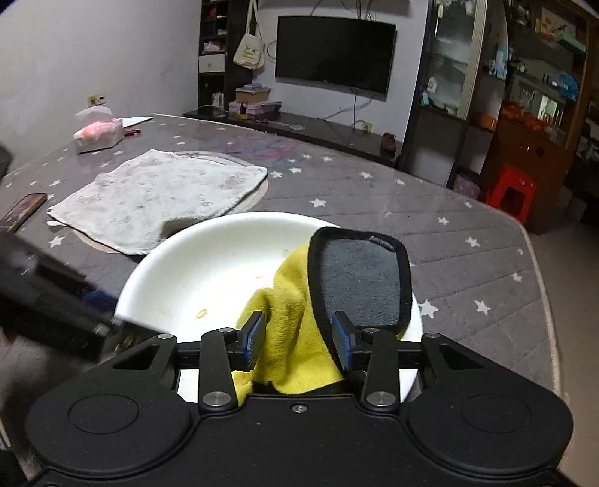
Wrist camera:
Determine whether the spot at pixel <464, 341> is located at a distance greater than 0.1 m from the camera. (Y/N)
Y
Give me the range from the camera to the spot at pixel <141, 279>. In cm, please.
about 19.6 cm
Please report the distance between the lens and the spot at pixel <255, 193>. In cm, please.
about 39.6 cm
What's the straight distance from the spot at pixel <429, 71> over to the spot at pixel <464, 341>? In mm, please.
about 1875 mm
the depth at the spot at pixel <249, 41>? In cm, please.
about 200.5 cm
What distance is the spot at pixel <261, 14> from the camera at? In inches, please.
about 75.2 in
